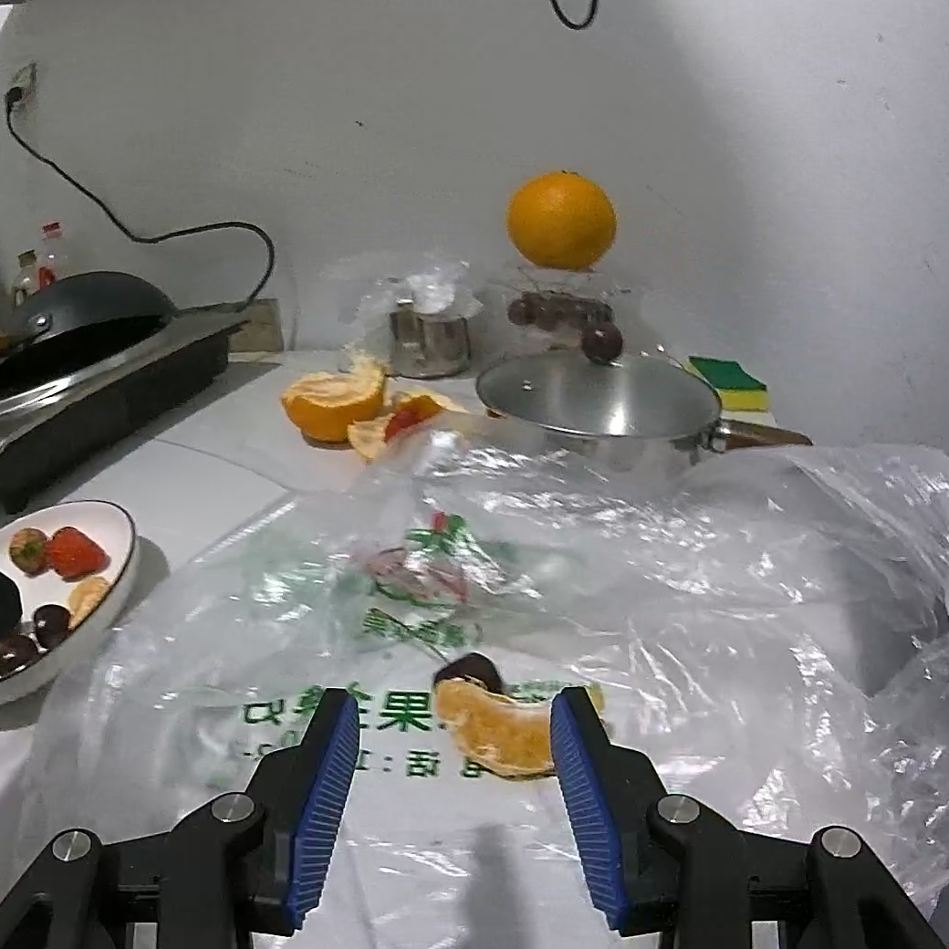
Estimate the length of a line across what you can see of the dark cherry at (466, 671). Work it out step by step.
Actual size ≈ 2.6 cm
Opposite edges: (437, 670), (500, 673)
Apparent size = √((500 - 437)² + (673 - 670)²) = 63 px
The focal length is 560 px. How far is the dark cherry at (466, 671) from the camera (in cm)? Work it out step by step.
Depth = focal length × actual size / apparent size = 560 × 2.6 / 63 = 23.1 cm
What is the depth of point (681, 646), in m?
0.214
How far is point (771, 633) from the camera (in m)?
0.185
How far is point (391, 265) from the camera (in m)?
0.612
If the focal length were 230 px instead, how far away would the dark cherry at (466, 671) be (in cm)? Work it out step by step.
Depth = focal length × actual size / apparent size = 230 × 2.6 / 63 = 9.5 cm
